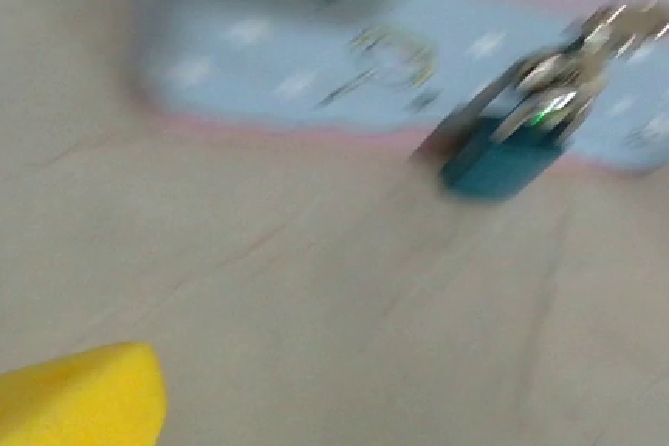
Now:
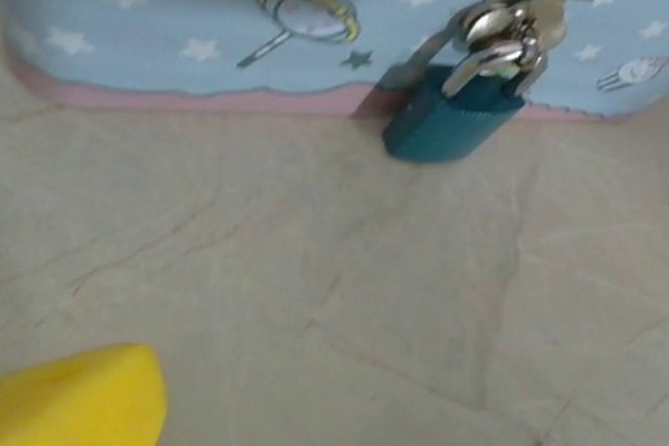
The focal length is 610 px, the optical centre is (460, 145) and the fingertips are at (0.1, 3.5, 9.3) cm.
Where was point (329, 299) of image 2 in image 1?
[382, 321]
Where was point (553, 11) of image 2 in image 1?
[600, 61]
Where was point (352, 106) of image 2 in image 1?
[411, 147]
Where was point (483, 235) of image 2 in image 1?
[522, 271]
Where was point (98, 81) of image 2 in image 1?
[210, 103]
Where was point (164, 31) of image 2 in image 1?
[274, 64]
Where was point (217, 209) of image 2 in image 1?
[289, 232]
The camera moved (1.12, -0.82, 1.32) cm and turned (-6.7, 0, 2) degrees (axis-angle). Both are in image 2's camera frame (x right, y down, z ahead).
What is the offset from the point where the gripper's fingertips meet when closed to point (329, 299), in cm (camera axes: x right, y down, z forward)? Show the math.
Match in image 1: (382, 321)
Lens distortion: small
With the camera's turn undone = (382, 321) rotated by (6.7, 0, -2) degrees = (389, 248)
Parallax in x = 389 - 329 = 60 px
Pixels from centre = 389 - 460 = -71 px
Depth = (focal length * move right - pixels from centre * move ahead) / parallax = (610 * 1.12 - (-71) * 1.32) / 60 = (683.2 - (-93.72)) / 60 = 776.92 / 60 = 12.9 cm
Right of the camera = (x - centre x) * depth / focal length = (329 - 460) * 12.9 / 610 = -2.8 cm
Down from the camera = (y - centre y) * depth / focal length = (299 - 145) * 12.9 / 610 = 3.3 cm
From the fingertips = (right, down, depth) - fingertips = (-2.8, 3.3, 12.9) - (0.1, 3.5, 9.3) = (-2.9, -0.2, 3.6) cm
Between the fingers? no
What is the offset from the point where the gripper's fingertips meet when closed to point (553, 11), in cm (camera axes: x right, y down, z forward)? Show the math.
Match in image 1: (600, 61)
Lens distortion: small
With the camera's turn undone = (600, 61) rotated by (6.7, 0, -2) degrees = (599, -18)
Parallax in x = 599 - 553 = 46 px
Pixels from centre = 599 - 460 = 139 px
Depth = (focal length * move right - pixels from centre * move ahead) / parallax = (610 * 1.12 - 139 * 1.32) / 46 = (683.2 - 183.48) / 46 = 499.72 / 46 = 10.9 cm
Right of the camera = (x - centre x) * depth / focal length = (553 - 460) * 10.9 / 610 = 1.7 cm
Down from the camera = (y - centre y) * depth / focal length = (11 - 145) * 10.9 / 610 = -2.4 cm
From the fingertips = (right, down, depth) - fingertips = (1.7, -2.4, 10.9) - (0.1, 3.5, 9.3) = (1.6, -5.9, 1.6) cm
Between the fingers? no
